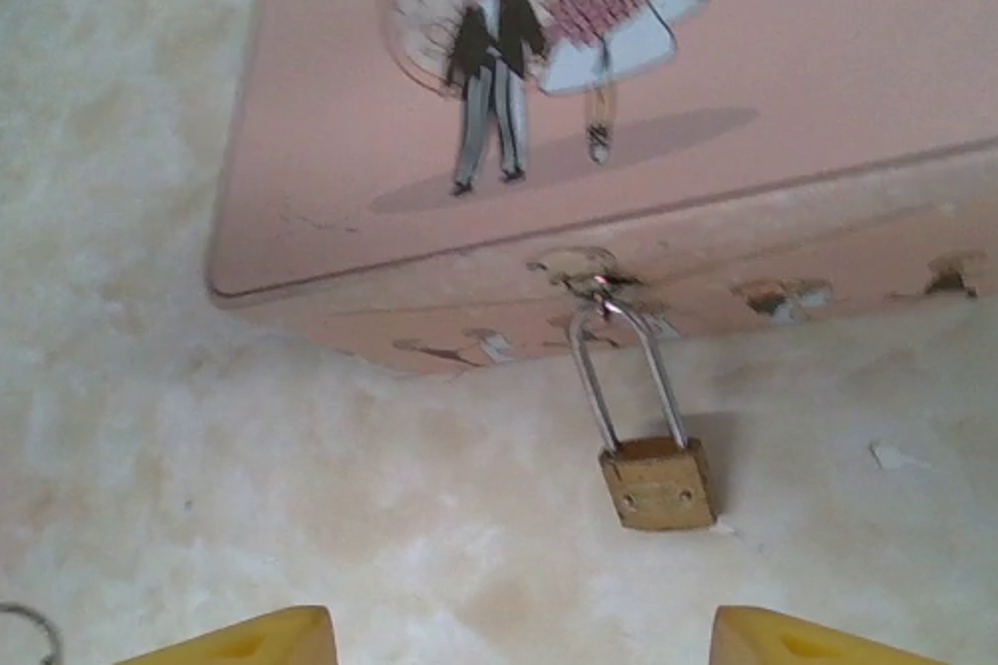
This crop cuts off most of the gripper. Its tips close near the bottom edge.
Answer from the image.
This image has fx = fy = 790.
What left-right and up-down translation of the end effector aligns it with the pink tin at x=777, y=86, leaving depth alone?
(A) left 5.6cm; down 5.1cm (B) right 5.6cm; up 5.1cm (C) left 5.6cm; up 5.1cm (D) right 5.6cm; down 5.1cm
(B)
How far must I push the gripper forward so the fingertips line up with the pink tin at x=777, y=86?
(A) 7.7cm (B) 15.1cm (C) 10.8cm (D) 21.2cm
(C)
